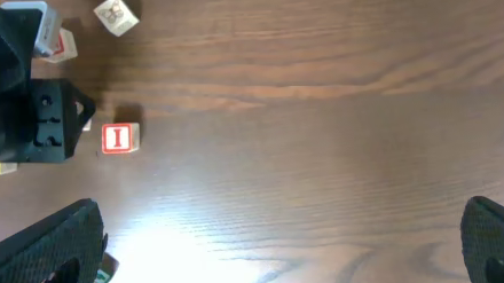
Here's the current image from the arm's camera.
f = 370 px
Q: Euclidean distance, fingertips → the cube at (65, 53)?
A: about 0.391 metres
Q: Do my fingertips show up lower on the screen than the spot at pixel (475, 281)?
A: no
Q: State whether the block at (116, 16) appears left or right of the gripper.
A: left
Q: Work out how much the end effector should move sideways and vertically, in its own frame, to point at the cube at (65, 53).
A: left: 0.232 metres, down: 0.059 metres
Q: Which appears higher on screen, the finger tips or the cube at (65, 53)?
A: the cube at (65, 53)
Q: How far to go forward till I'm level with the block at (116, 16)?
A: about 0.324 metres
